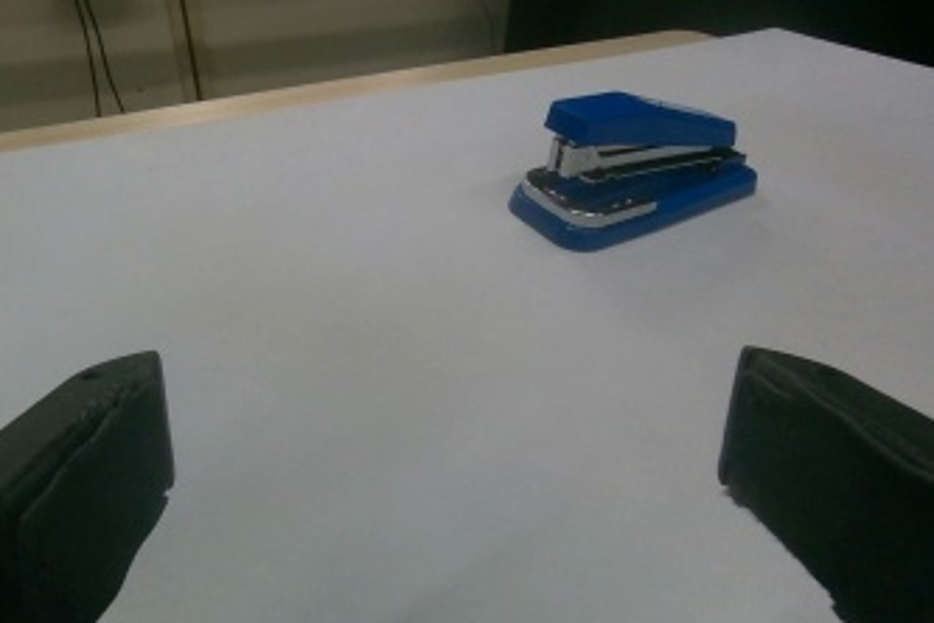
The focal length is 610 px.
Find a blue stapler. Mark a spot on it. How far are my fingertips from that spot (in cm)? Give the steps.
Where the fingertips would meet: at (436, 377), depth ≈ 11.4 cm
Blue stapler: at (646, 166), depth ≈ 29.2 cm
Ahead = object depth - fingertip depth = 29.2 - 11.4 = 17.8 cm
Right of the fingertips ≈ 11.6 cm
Down from the fingertips ≈ -8.9 cm
Total distance = √(ahead² + right² + down²) = √(17.8² + 11.6² + (-8.9)²) = 23.0 cm
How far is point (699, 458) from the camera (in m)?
0.190
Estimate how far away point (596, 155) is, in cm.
27.9
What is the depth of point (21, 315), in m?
0.239
